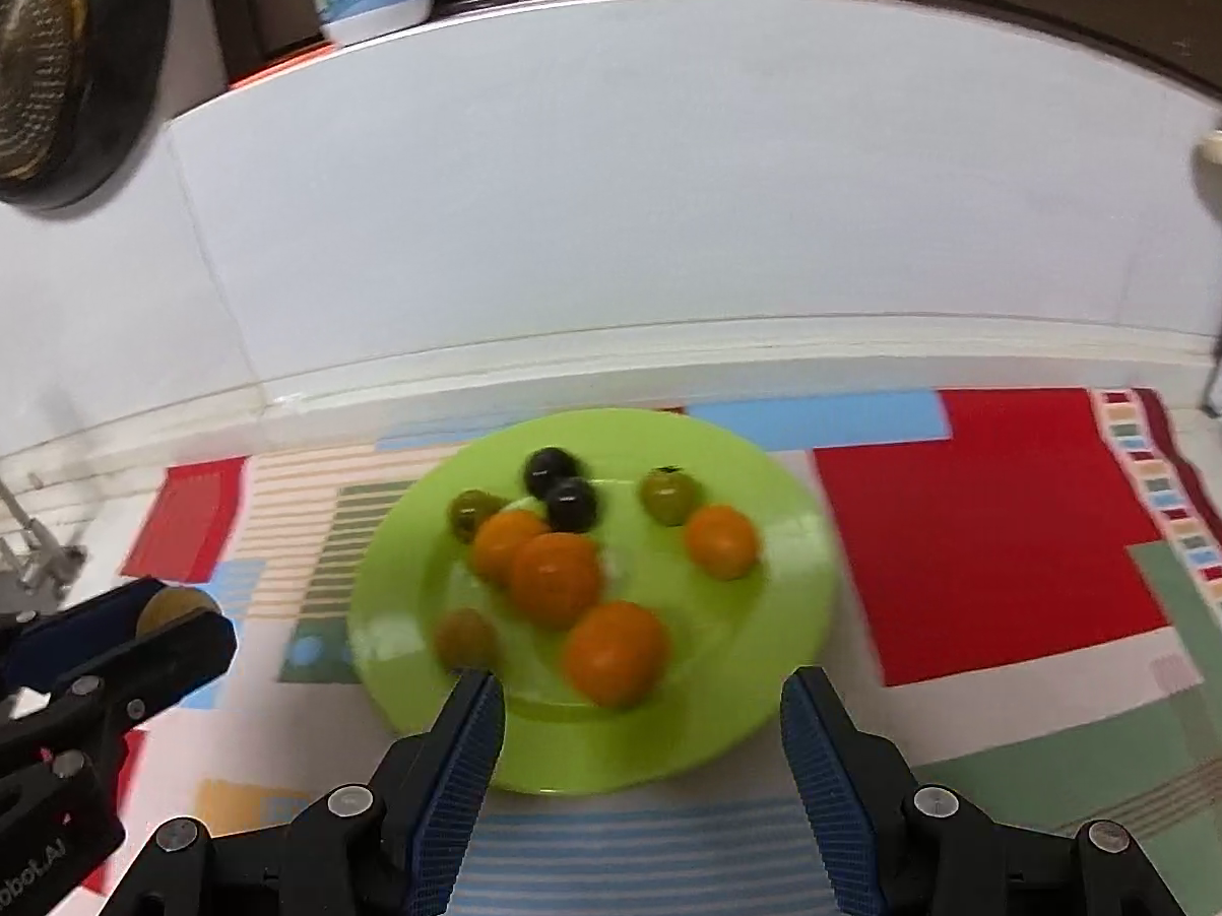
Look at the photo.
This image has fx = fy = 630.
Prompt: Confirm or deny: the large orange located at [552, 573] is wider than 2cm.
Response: yes

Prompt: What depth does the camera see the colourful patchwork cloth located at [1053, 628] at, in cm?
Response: 24.6cm

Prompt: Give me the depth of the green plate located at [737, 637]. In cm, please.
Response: 25.1cm

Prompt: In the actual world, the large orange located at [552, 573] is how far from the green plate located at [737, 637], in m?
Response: 0.080m

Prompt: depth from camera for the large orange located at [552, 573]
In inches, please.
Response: 9.8in

